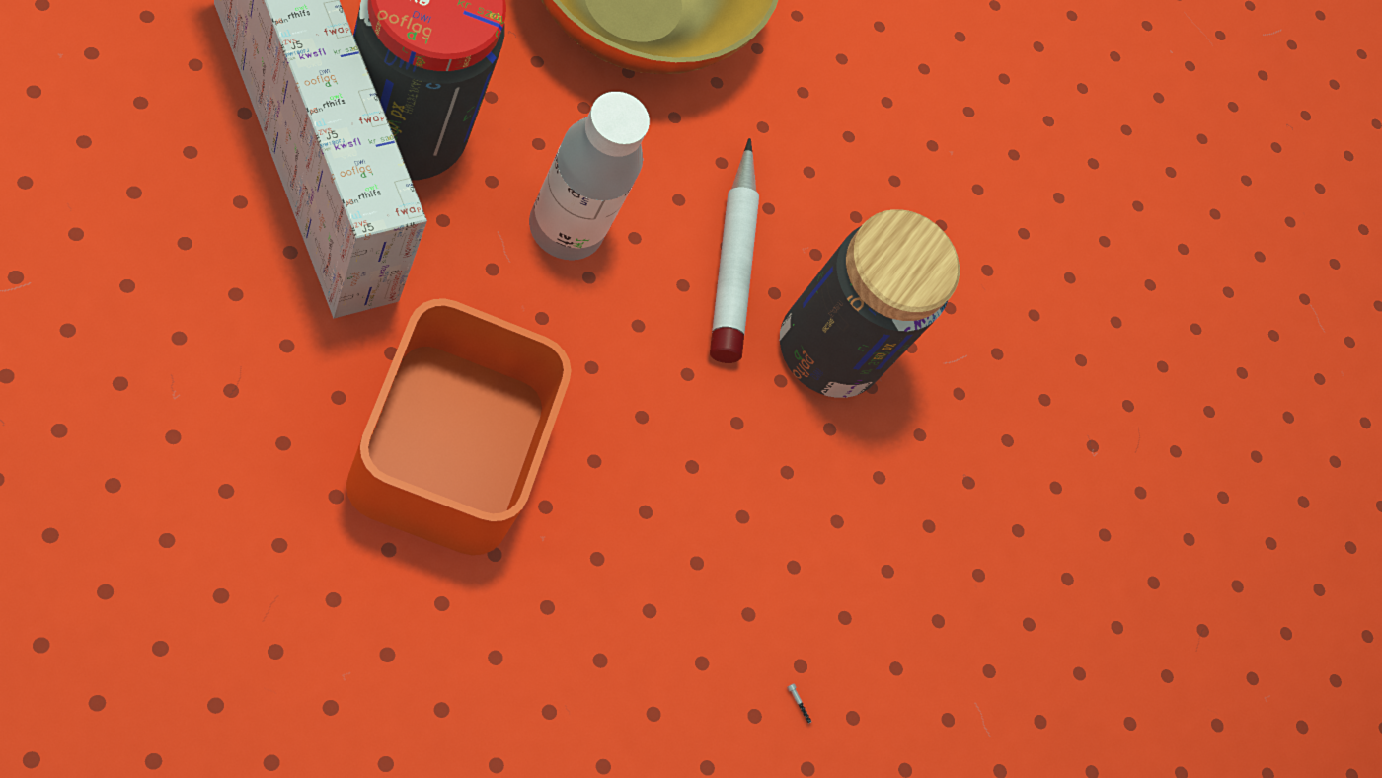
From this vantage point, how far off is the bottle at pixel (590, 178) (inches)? 38.6 inches
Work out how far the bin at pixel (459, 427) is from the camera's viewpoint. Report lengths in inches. 39.3 inches
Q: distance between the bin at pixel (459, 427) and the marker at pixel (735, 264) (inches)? 7.3 inches
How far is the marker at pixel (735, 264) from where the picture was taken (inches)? 42.0 inches
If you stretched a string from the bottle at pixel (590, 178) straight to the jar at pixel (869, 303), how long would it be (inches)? 6.1 inches
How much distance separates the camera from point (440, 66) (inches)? 37.1 inches
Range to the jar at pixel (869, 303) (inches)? 38.4 inches
